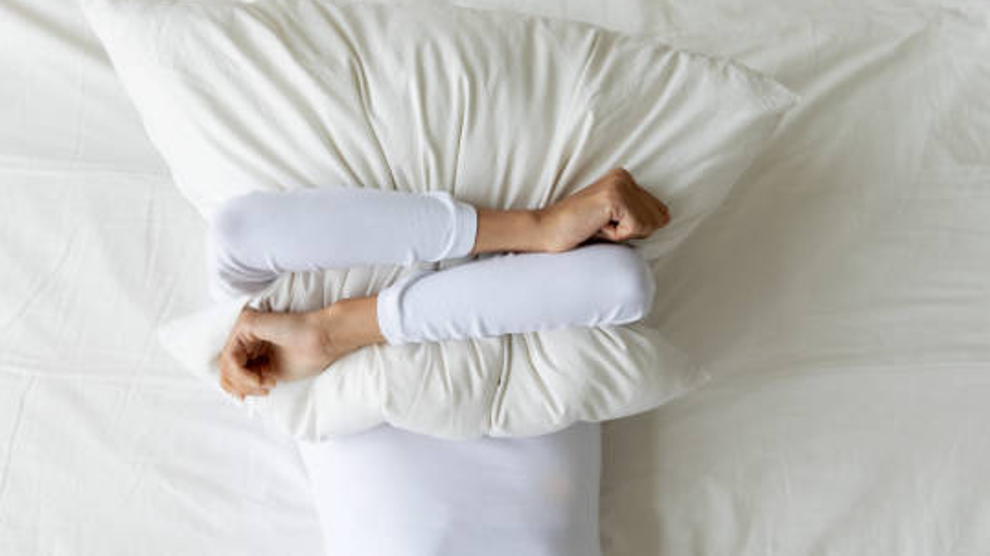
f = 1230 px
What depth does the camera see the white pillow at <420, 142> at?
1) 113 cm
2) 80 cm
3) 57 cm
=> 1
